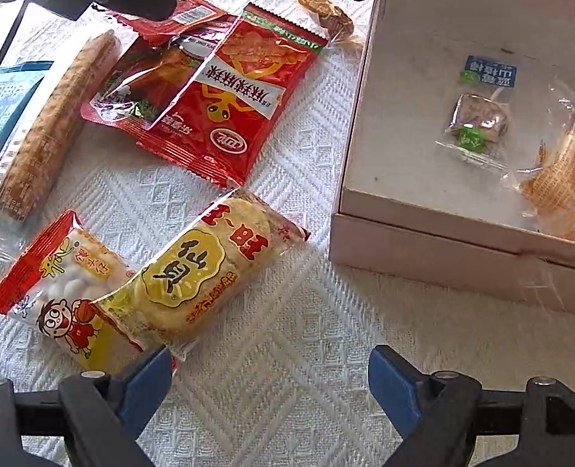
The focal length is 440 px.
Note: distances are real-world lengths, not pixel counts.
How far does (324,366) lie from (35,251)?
164mm

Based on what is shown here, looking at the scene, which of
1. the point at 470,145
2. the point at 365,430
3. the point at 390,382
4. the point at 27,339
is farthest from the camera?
the point at 470,145

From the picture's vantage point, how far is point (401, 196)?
23.1 cm

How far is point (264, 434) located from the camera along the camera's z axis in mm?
186

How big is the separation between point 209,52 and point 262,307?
0.164 metres

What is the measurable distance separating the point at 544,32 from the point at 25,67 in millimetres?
389

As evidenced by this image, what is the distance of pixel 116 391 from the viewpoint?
0.280ft

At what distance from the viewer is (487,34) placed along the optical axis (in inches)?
10.61

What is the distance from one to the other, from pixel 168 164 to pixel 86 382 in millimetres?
189

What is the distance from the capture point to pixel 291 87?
0.869 ft

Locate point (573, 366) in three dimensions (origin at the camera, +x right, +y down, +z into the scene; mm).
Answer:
(151, 68, 190)

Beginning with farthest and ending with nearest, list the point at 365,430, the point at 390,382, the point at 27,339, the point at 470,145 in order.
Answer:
the point at 470,145, the point at 27,339, the point at 365,430, the point at 390,382

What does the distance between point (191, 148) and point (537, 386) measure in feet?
0.691

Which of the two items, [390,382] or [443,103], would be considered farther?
[443,103]

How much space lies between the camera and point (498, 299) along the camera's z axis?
20.8cm

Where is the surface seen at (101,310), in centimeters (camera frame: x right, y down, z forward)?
(-8.8, 3.7, 19.7)

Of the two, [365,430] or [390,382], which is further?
[365,430]

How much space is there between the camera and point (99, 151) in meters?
0.260

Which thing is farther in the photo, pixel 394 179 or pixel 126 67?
pixel 126 67

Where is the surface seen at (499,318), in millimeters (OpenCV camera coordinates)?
(108, 42, 204)

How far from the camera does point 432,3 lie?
0.851 ft

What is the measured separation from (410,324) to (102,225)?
0.174 metres

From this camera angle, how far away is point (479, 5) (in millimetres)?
253
